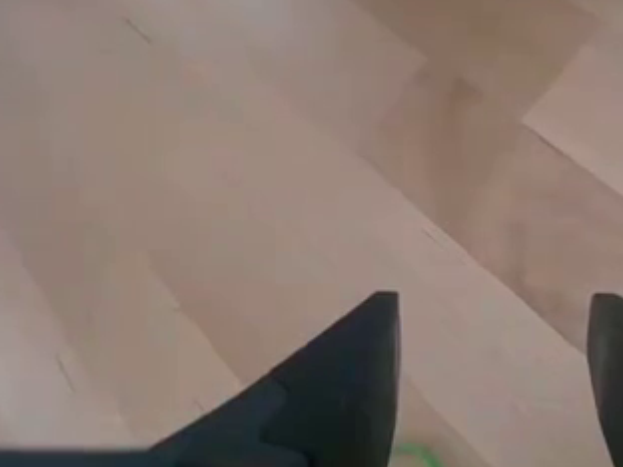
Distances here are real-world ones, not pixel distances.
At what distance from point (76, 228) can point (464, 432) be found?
20.4 centimetres

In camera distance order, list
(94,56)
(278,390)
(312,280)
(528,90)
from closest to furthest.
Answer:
(278,390) < (528,90) < (312,280) < (94,56)

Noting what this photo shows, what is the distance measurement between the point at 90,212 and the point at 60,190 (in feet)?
0.083

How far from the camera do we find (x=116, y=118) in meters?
0.330

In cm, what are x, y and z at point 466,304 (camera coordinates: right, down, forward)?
(5.3, 2.4, 21.7)

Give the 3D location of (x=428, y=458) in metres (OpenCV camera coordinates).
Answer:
(0.038, 0.073, 0.209)

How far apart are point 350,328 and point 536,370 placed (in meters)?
0.132

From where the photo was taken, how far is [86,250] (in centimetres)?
31.4

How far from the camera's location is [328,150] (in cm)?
26.3

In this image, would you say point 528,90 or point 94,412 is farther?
point 94,412

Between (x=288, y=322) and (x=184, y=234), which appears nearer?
(x=288, y=322)

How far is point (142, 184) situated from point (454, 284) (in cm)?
15.6

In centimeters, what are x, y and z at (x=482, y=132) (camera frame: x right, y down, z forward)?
(6.3, -3.7, 23.1)

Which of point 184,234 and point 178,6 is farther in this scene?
point 178,6

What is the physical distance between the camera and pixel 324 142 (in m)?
0.265

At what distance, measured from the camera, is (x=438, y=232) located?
22.9 centimetres

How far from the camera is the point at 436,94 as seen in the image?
0.806 feet

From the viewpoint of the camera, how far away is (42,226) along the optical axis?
33.3 centimetres

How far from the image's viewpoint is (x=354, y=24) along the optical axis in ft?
0.903

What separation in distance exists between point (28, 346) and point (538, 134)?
0.239 metres

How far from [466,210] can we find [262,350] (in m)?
0.093

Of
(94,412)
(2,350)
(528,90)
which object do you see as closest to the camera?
(528,90)

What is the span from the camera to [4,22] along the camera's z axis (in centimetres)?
39.8
